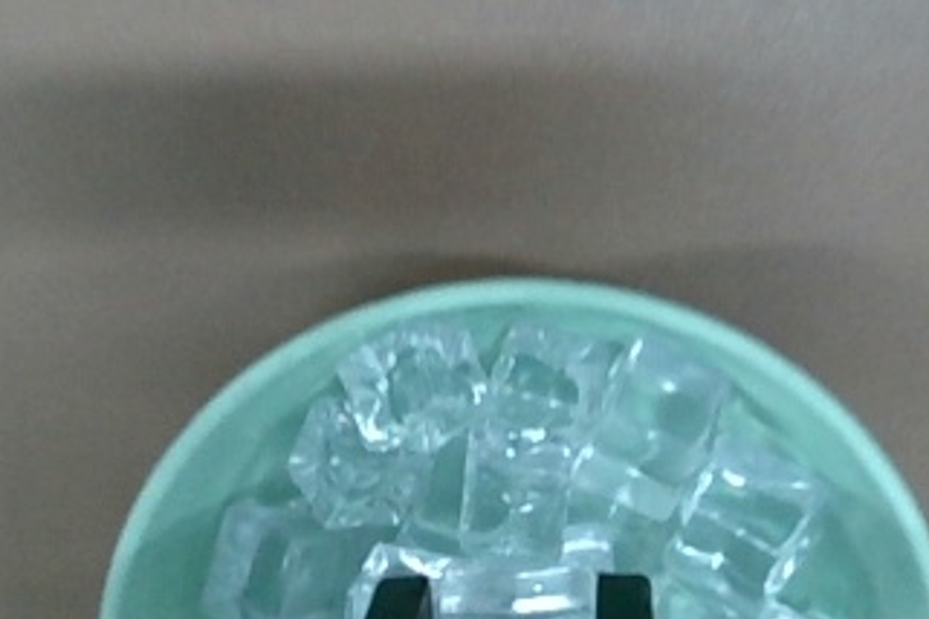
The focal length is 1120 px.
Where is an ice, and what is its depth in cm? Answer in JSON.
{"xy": [415, 386], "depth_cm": 19.6}
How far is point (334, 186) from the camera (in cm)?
21.5
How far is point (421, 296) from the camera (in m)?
0.166
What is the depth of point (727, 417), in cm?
20.1
